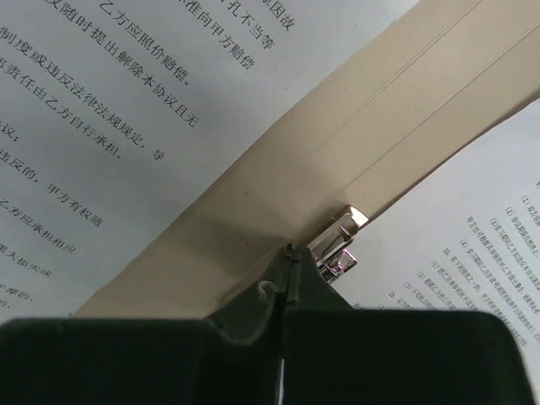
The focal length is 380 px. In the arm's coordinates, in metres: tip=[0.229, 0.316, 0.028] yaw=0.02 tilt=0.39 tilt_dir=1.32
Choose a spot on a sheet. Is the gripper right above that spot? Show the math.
Sheet: at (510, 240)
Where the gripper would land: (290, 241)
Gap right in the picture ≈ 0.104 m
Gap up in the picture ≈ -0.009 m
Picture right, in the arm's axes = (cos(yaw), sin(yaw)) = (cos(0.02), sin(0.02)) = (1.000, 0.020)
Picture up, in the arm's axes = (-sin(yaw), cos(yaw)) = (-0.020, 1.000)
Move = gap right × picture right + gap up × picture up = 0.104 × (1.000, 0.020) + (-0.009) × (-0.020, 1.000) = (0.104, -0.007) m
Goal = tip + move = (0.229, 0.316) + (0.104, -0.007) = (0.333, 0.309) m
Length of the move = √(0.104² + (-0.007)²) = 0.104 m
Lined up (within 0.02 m)? 0.104 ≥ 0.02, so no
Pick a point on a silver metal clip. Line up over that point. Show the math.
Silver metal clip: at (335, 260)
Where the gripper would land: (290, 241)
Gap right in the picture ≈ 0.020 m
Gap up in the picture ≈ -0.010 m
Picture right, in the arm's axes = (cos(yaw), sin(yaw)) = (cos(0.02), sin(0.02)) = (1.000, 0.020)
Picture up, in the arm's axes = (-sin(yaw), cos(yaw)) = (-0.020, 1.000)
Move = gap right × picture right + gap up × picture up = 0.020 × (1.000, 0.020) + (-0.010) × (-0.020, 1.000) = (0.020, -0.010) m
Goal = tip + move = (0.229, 0.316) + (0.020, -0.010) = (0.249, 0.306) m
Length of the move = √(0.020² + (-0.010)²) = 0.022 m
Lined up before moving (within 0.02 m)? 0.022 ≥ 0.02, so no
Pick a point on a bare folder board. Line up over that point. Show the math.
Bare folder board: at (471, 55)
Where the gripper would land: (290, 241)
Gap right in the picture ≈ 0.064 m
Gap up in the picture ≈ 0.073 m
Picture right, in the arm's axes = (cos(yaw), sin(yaw)) = (cos(0.02), sin(0.02)) = (1.000, 0.020)
Picture up, in the arm's axes = (-sin(yaw), cos(yaw)) = (-0.020, 1.000)
Move = gap right × picture right + gap up × picture up = 0.064 × (1.000, 0.020) + 0.073 × (-0.020, 1.000) = (0.063, 0.074) m
Goal = tip + move = (0.229, 0.316) + (0.063, 0.074) = (0.292, 0.390) m
Length of the move = √(0.063² + 0.074²) = 0.097 m
Lined up before moving (within 0.02 m)? 0.097 ≥ 0.02, so no
